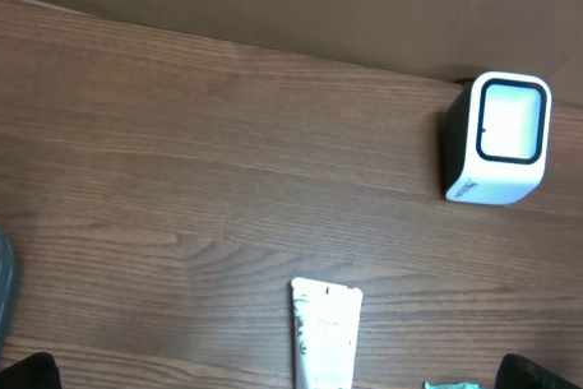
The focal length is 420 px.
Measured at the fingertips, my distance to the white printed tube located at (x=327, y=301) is 332mm.
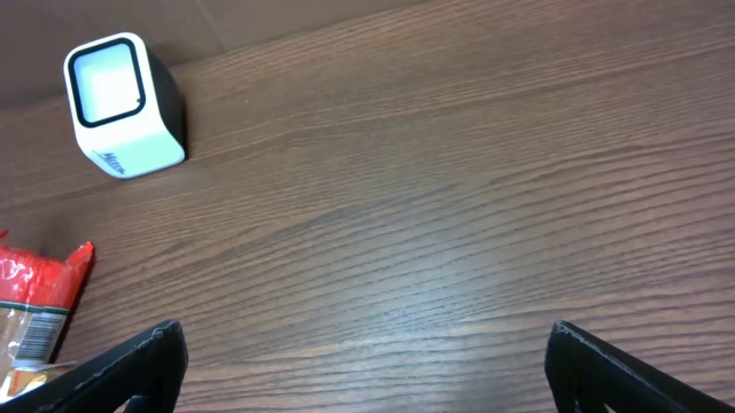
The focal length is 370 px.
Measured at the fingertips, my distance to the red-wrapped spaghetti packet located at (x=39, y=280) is 380mm.
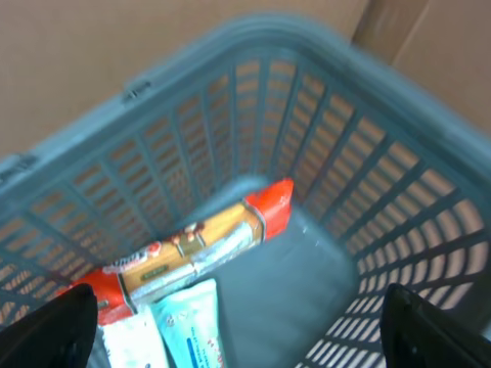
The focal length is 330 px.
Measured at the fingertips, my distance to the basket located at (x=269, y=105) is 304mm.
